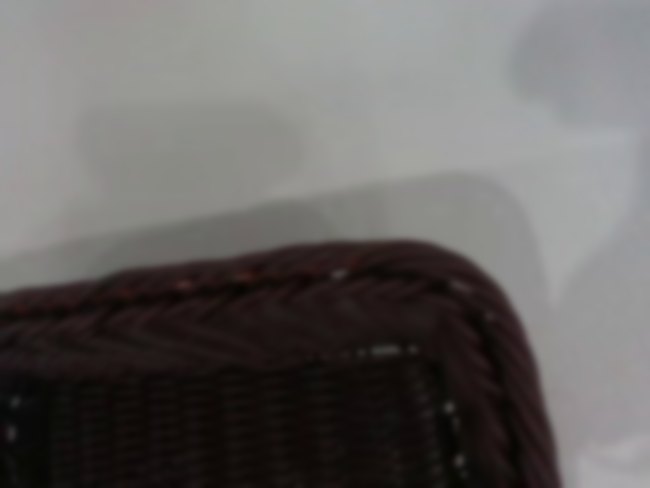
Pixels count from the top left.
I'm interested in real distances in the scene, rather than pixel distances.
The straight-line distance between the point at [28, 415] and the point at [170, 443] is seven centimetres.
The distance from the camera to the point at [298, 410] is twenty-nine centimetres.
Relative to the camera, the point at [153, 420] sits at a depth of twenty-nine centimetres.
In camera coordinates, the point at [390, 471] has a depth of twenty-seven centimetres.
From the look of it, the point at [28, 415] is thirty centimetres from the camera.
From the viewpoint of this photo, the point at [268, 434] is twenty-eight centimetres away.
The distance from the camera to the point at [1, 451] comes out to twenty-nine centimetres.
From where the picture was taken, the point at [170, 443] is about twenty-nine centimetres away.
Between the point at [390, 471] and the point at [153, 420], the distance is eleven centimetres.
